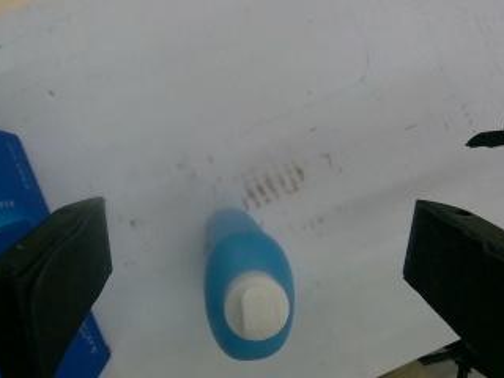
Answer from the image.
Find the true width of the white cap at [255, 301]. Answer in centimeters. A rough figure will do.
3

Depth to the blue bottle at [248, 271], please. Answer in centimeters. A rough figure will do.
18

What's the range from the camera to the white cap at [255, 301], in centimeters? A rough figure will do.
17

